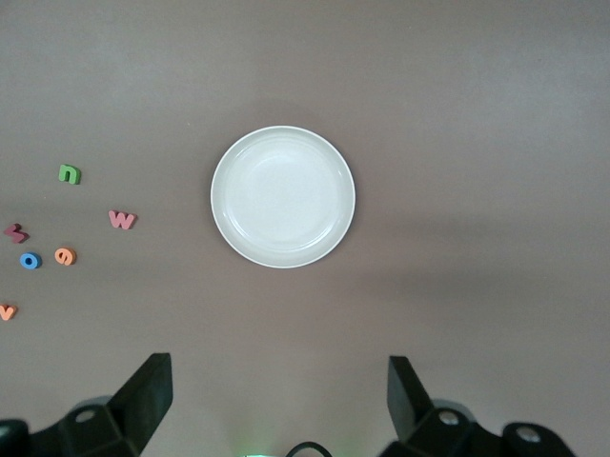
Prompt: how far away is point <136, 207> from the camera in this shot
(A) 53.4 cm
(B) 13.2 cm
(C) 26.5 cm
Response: (A) 53.4 cm

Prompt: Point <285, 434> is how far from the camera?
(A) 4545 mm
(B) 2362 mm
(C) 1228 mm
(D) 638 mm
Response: (D) 638 mm

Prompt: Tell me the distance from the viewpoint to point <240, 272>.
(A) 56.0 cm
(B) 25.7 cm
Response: (A) 56.0 cm

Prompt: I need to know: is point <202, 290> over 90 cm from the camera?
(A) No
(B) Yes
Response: (A) No

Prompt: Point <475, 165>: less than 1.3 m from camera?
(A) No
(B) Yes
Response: (B) Yes

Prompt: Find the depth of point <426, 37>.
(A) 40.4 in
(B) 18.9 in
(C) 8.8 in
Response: (B) 18.9 in

